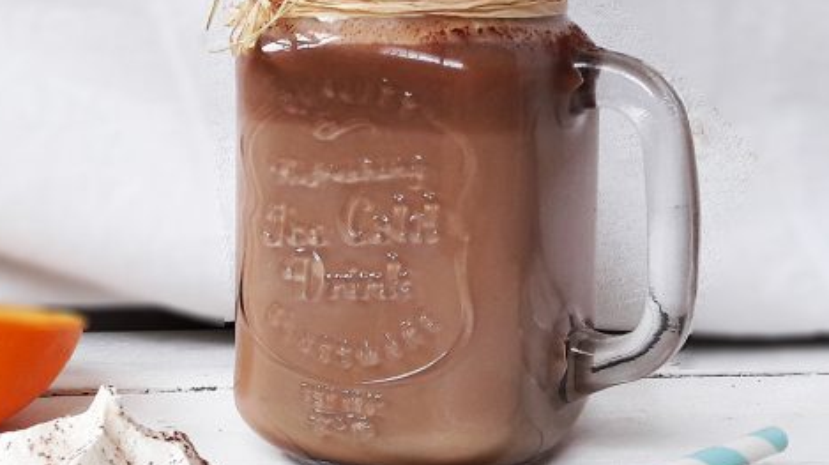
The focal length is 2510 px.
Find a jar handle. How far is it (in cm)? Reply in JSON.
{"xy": [665, 227], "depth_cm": 59.9}
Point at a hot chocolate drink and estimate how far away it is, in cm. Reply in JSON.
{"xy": [430, 152], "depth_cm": 56.4}
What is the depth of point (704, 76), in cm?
71.7
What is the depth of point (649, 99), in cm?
59.0
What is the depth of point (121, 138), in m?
0.736
